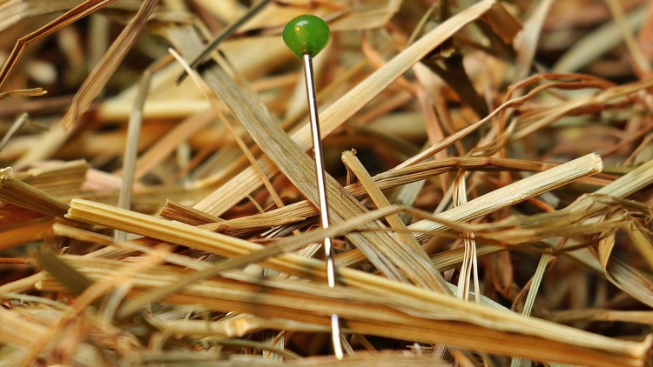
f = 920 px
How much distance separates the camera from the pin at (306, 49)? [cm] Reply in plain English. The pin at (306, 49) lies at roughly 8.5 centimetres from the camera.
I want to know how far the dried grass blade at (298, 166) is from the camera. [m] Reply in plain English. From the viewpoint of this photo, the dried grass blade at (298, 166) is 0.086 metres away.
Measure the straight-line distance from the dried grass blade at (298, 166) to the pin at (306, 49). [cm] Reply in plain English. The vector from the dried grass blade at (298, 166) to the pin at (306, 49) has a length of 1.1 centimetres.
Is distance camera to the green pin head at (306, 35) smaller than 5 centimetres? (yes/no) no
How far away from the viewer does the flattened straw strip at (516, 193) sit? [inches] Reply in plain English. From where the picture was taken, the flattened straw strip at (516, 193) is about 3.2 inches away.
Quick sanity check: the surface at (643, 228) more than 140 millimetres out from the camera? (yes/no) no
